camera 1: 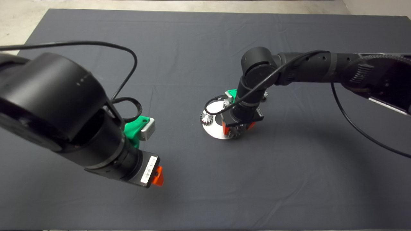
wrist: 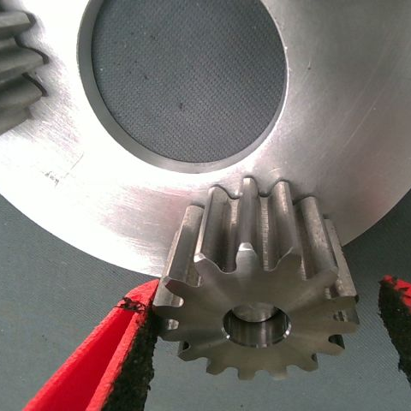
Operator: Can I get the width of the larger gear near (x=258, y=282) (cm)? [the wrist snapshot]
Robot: approximately 4.7 cm
